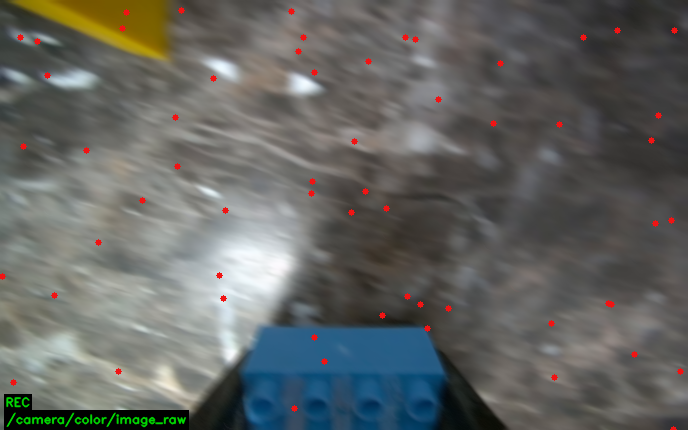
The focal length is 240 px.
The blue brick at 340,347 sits 17 mm from the gripper's fingertips.
